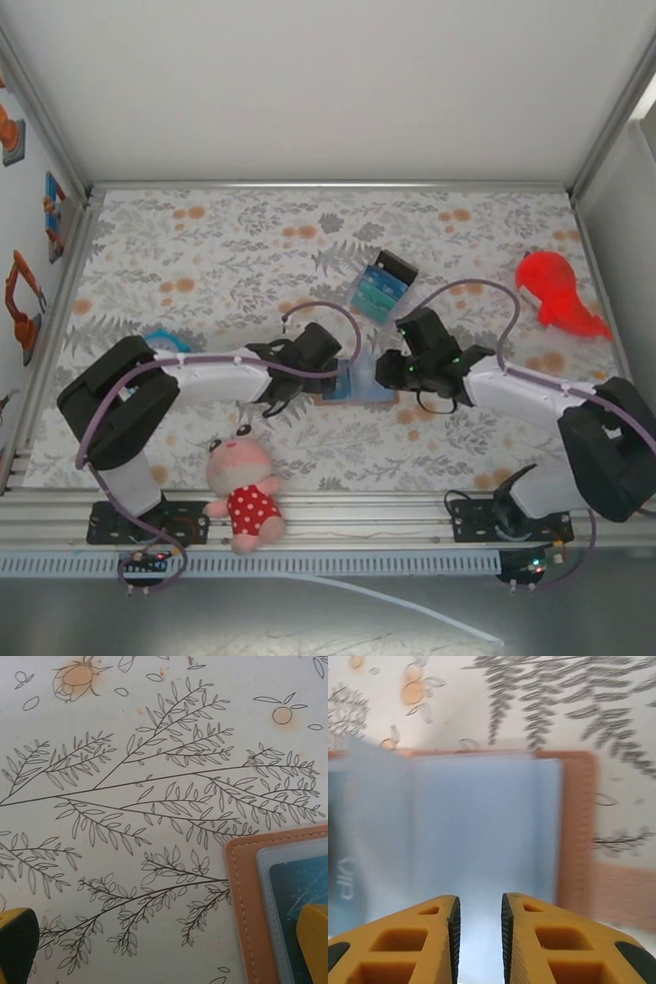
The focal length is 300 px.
Q1. Is my end effector aligned on the card holder at [486, 823] inside 2 cm?
A1. yes

Q2. Is the card holder at [486, 823] still farther away than 2 cm along the line the tool tip is pointing?
A2. yes

